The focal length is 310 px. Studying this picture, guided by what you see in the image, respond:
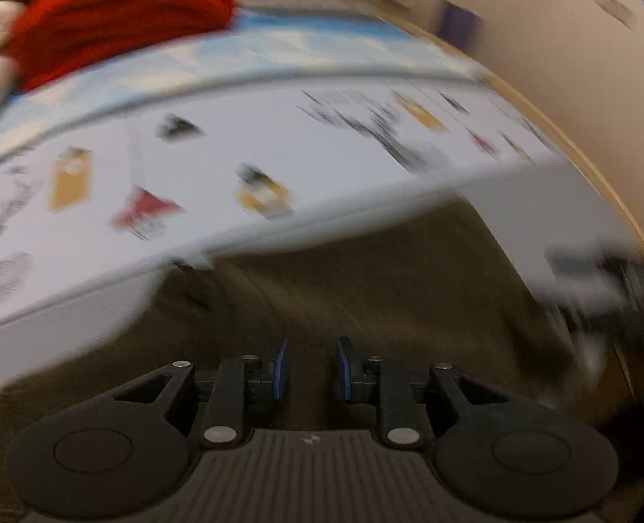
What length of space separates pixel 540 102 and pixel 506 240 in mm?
1133

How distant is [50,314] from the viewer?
20.5 cm

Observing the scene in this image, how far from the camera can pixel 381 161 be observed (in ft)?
1.355

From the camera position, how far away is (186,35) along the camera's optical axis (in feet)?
1.811

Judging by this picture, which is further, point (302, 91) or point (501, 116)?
point (501, 116)

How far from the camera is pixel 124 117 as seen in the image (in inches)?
14.92

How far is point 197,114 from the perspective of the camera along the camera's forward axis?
0.405 meters

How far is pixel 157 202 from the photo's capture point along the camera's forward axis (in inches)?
11.84

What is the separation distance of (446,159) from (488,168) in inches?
3.87

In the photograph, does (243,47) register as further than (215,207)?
Yes

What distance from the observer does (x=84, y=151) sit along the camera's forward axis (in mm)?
325

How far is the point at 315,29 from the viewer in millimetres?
747

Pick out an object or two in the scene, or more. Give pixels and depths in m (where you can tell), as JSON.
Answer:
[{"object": "printed sheet", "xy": [222, 155], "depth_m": 0.361}, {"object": "pants", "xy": [364, 290]}]

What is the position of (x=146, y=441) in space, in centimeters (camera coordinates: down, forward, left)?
(3.8, 5.1, 3.7)

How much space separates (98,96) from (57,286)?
399 millimetres

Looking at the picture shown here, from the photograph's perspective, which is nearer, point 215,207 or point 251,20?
point 215,207

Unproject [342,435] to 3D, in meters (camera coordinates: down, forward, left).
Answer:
(0.038, 0.061, -0.005)

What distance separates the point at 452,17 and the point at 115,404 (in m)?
1.617
